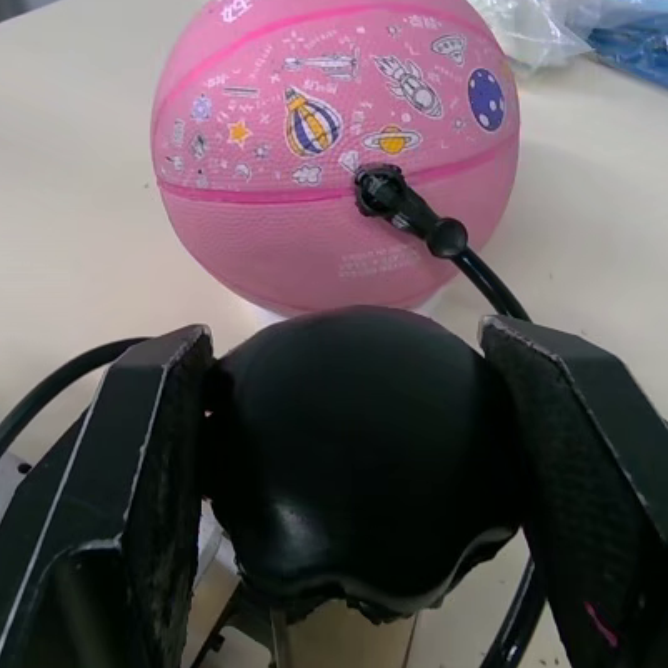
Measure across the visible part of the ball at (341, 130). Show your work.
Real span ≈ 16.9 cm
Endpoints: (151, 141), (519, 120)
Apparent span = √((519 - 151)² + (141 - 120)²) = 369 px
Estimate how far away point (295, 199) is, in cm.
26.1
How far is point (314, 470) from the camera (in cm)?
7.5
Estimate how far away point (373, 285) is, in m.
0.288
